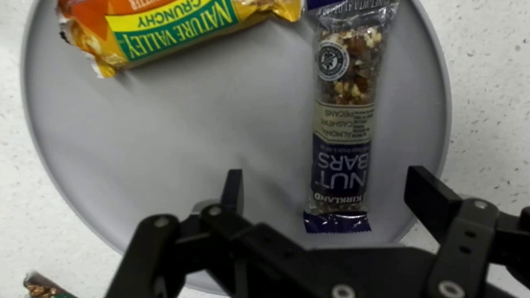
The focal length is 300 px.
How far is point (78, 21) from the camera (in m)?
0.16
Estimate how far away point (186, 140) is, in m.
0.21
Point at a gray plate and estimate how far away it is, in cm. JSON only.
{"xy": [144, 133], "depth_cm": 20.9}
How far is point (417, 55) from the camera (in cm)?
16.4
